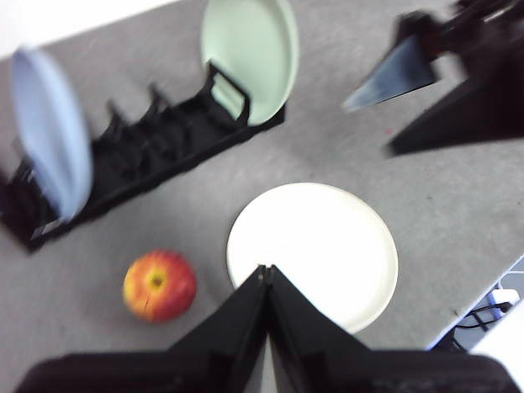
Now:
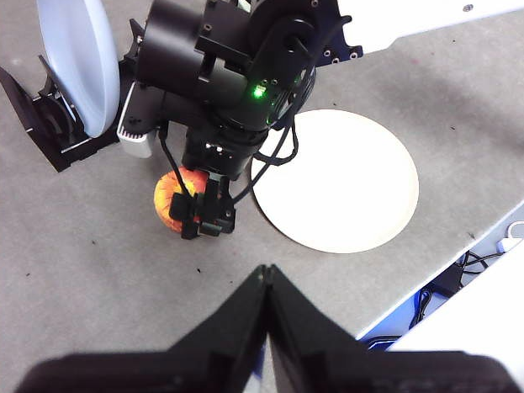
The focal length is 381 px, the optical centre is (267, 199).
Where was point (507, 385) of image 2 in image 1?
on the gripper
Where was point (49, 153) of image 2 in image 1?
[21, 233]
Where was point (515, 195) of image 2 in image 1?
[495, 267]
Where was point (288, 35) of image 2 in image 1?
moved
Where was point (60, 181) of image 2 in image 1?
[30, 264]
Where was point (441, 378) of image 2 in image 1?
on the gripper
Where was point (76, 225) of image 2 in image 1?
[45, 312]
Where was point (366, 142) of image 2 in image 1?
[344, 214]
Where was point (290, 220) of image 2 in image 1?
hidden
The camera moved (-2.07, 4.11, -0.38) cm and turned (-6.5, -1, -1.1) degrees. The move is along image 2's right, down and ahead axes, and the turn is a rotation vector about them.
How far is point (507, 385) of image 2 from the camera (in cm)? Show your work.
In image 1: it moves with the camera, so can't triangulate
Depth ≈ 5.2 cm
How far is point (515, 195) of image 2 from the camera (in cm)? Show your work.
In image 1: (495, 267)
Lens distortion: small
With the camera's turn undone = (495, 267) rotated by (6.5, 1, 1.1) degrees = (500, 228)
Shift in y = 228 − 195 = 33 px
Pixels from centre = 228 − 199 = 29 px
Depth = (focal length × move down − pixels from centre × move ahead) ÷ shift = (381 × 4.11 − 29 × (-0.38)) ÷ 33 = (1565.91 − (-11.02)) ÷ 33 = 1576.93 ÷ 33 = 47.8 cm
